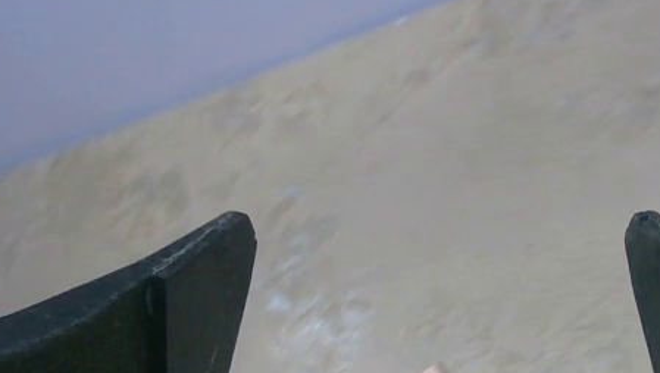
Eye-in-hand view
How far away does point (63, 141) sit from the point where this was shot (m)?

I'd say 0.770 metres.

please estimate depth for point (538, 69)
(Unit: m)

0.534 metres, roughly.

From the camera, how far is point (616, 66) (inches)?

Maybe 19.8 inches.

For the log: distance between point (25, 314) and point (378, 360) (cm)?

Somewhere around 44.2 centimetres.

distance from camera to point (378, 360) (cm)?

Close to 51.8 centimetres.

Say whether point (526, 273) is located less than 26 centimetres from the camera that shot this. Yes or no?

No

